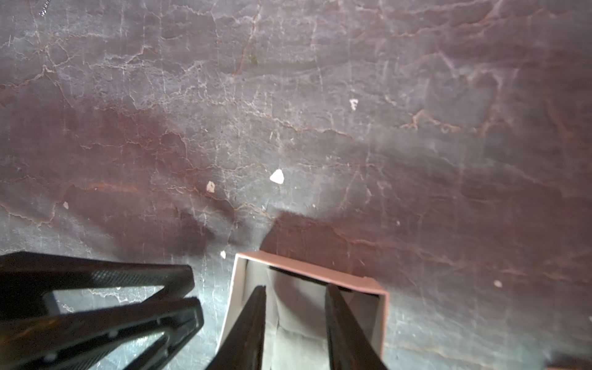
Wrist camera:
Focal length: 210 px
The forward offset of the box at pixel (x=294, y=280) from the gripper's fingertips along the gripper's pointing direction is 1.1 centimetres.
